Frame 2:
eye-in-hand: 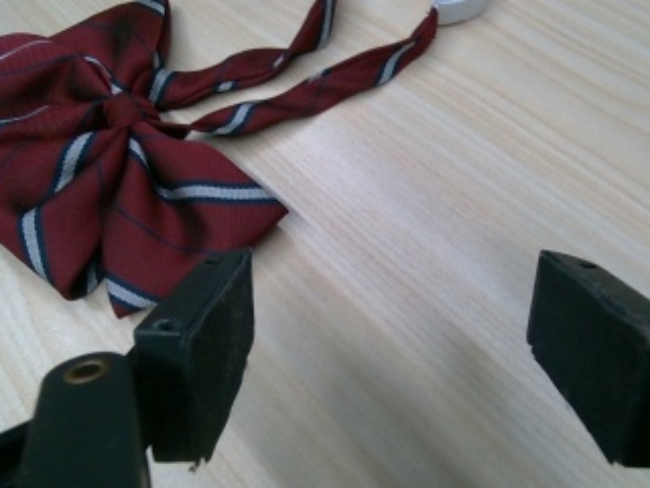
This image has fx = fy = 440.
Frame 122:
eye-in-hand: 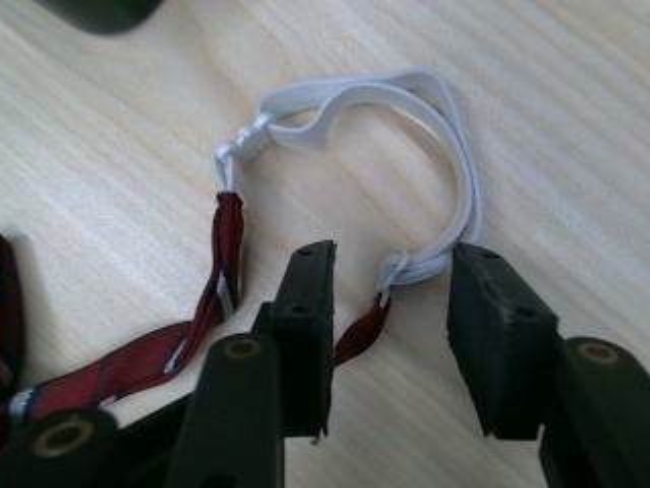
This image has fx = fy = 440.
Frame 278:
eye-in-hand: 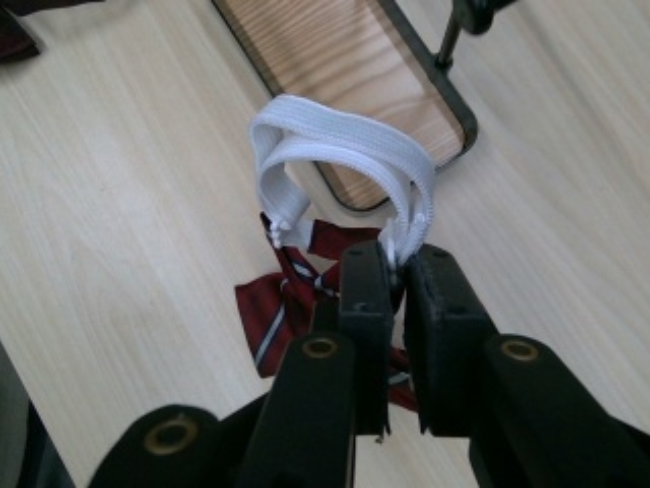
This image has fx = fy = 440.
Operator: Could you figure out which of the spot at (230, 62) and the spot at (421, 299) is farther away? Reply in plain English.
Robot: The more distant is the spot at (230, 62).
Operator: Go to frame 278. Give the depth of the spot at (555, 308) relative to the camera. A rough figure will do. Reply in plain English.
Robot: The spot at (555, 308) sits about 11 in away.
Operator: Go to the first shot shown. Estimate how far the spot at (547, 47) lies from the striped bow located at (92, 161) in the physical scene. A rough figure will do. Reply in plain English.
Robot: The distance is about 7 in.
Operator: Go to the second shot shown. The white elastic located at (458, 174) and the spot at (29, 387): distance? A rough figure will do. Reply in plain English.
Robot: It comes to 5 in.
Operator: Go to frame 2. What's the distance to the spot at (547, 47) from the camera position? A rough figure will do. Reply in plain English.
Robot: It's roughly 7 in from the lens.
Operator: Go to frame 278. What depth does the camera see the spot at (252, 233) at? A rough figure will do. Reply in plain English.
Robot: The camera is 11 in from the spot at (252, 233).
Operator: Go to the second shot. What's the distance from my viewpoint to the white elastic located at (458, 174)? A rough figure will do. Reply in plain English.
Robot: 5 in, roughly.
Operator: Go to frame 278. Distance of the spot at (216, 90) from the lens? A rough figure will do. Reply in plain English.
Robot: Estimated at 12 in.
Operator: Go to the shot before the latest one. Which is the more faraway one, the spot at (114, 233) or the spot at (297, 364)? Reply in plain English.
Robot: The farther one is the spot at (114, 233).
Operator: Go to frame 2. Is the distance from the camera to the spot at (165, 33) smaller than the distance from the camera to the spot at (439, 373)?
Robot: No.
